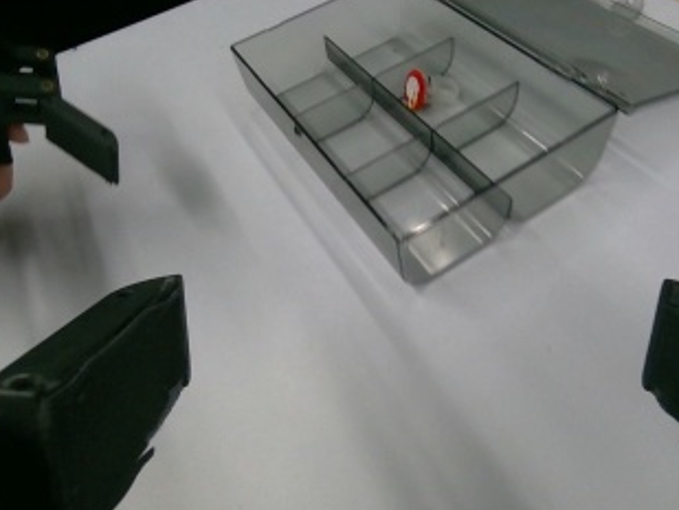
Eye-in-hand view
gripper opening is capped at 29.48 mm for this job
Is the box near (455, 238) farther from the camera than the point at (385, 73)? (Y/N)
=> N
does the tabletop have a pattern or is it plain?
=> plain white, just some soft shadows
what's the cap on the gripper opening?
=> 29.48 mm
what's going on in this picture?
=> an open, see-through grey box with dividers sits on a white surface, with a small red and white item inside and dark gripper parts around the edges.
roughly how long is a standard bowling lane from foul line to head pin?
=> it's about 18.3 metres, or 60 feet.
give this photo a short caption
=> clear divided box on a white table
